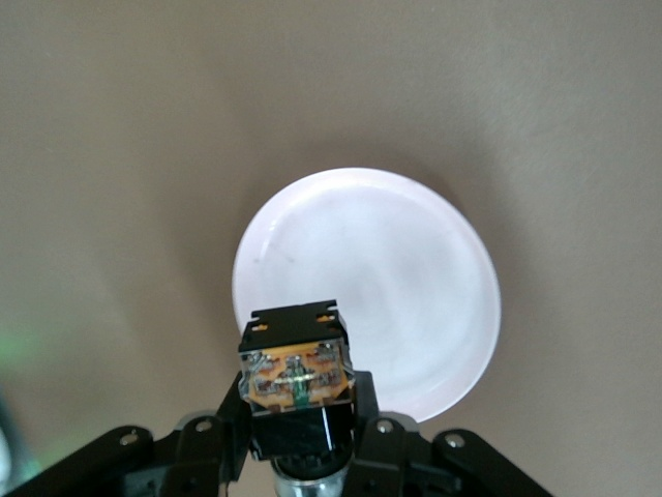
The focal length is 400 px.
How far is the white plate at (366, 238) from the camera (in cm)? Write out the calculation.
True span ≈ 18.1 cm
Opposite edges: (255, 215), (494, 348)
Span in the image = √((494 − 255)² + (348 − 215)²) = 274 px
Depth = focal length × true span ÷ span in the image = 400 × 18.1 ÷ 274 = 26.4 cm
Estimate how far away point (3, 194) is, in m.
0.378
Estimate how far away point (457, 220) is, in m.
0.243
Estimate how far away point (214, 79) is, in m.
0.287
